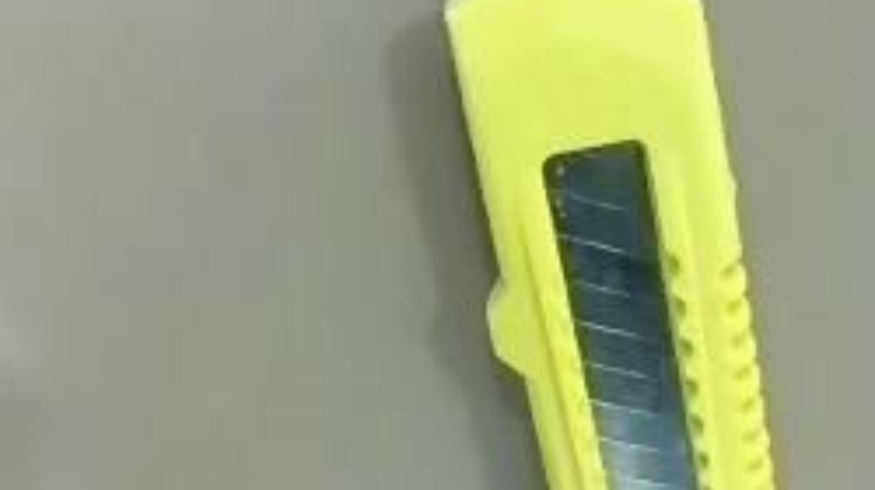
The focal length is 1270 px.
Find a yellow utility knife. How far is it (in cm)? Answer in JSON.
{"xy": [582, 54], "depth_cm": 11.1}
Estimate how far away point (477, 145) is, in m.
0.114
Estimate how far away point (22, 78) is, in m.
0.113
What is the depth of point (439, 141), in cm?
12.2
